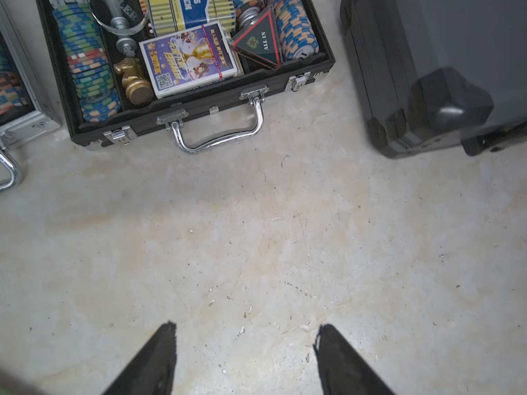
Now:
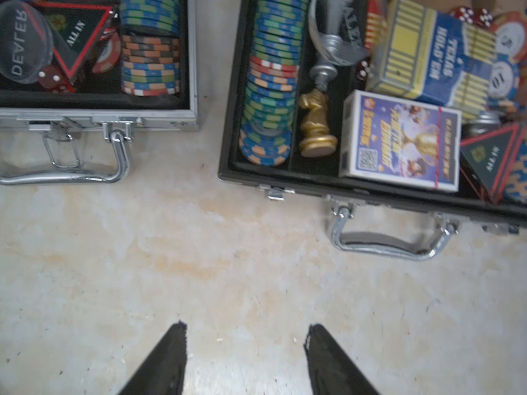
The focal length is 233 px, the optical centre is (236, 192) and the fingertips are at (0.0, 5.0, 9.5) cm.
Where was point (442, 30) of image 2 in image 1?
out of view
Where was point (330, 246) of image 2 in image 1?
[189, 156]
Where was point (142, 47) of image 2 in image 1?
out of view
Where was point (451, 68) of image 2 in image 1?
out of view
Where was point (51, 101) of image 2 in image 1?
out of view
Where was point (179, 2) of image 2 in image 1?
[3, 49]
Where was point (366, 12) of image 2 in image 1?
out of view
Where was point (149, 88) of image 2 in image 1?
out of view
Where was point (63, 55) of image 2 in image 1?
out of view
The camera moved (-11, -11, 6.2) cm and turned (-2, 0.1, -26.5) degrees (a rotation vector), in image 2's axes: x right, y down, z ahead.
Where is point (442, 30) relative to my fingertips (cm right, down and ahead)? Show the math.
Match in image 1: out of view, so can't triangulate
Depth by eye ≈ 17.7 cm
Right of the camera ≈ 15.7 cm
Down from the camera ≈ -11.6 cm
From the fingertips = (right, down, depth) − fingertips = (15.7, -11.6, 17.7) − (0.0, 5.0, 9.5) = (15.7, -16.6, 8.2) cm
Between the fingers? no
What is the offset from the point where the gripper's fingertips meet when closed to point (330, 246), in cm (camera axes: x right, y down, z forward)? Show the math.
Match in image 1: (189, 156)
Lens distortion: small
Without the rotation = (189, 156) rotated by (2, -0.1, 26.5) degrees = (211, 130)
Shift in x = 211 − 330 = -119 px
Pixels from centre = 211 − 236 = -25 px
Depth = (focal length × move right − pixels from centre × move ahead) ÷ shift = (233 × (-11) − (-25) × 6.2) ÷ (-119) = (-2563 − (-155)) ÷ (-119) = -2408 ÷ (-119) = 20.2 cm
Right of the camera ≈ 8.1 cm
Down from the camera ≈ 4.4 cm
From the fingertips = (right, down, depth) − fingertips = (8.1, 4.4, 20.2) − (0.0, 5.0, 9.5) = (8.1, -0.6, 10.7) cm
Between the fingers? no
